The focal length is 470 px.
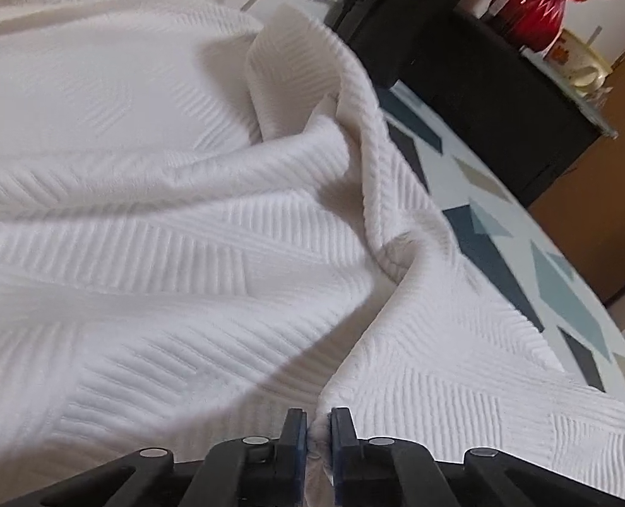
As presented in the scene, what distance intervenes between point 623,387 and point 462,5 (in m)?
0.59

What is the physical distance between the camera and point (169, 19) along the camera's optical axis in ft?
1.18

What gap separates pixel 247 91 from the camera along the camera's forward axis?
1.168ft

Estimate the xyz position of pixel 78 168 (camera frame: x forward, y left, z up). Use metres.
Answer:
(0.168, 0.092, 0.036)

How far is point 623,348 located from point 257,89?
498 mm

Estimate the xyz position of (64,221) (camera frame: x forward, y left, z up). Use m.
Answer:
(0.179, 0.104, 0.016)

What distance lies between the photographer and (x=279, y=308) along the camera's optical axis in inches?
7.89

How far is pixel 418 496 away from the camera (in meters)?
0.07

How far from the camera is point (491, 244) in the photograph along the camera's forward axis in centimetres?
42.7

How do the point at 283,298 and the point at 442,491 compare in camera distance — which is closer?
the point at 442,491

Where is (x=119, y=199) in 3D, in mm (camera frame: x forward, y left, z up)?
(184, 80, 24)

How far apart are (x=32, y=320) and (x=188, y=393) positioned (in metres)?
0.06

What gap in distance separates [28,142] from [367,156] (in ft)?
0.64

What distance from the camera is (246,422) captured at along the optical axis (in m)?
0.16

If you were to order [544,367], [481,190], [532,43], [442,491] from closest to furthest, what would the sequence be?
[442,491], [544,367], [481,190], [532,43]

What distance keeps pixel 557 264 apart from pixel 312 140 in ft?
1.27

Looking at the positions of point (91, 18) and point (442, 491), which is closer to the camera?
point (442, 491)

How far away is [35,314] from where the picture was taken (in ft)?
0.46

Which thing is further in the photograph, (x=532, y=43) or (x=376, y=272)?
(x=532, y=43)

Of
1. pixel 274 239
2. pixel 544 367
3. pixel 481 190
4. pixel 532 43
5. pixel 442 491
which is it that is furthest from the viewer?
pixel 532 43

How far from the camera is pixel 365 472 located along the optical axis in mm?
95

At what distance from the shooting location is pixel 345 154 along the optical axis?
276 millimetres

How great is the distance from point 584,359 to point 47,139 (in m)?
0.46
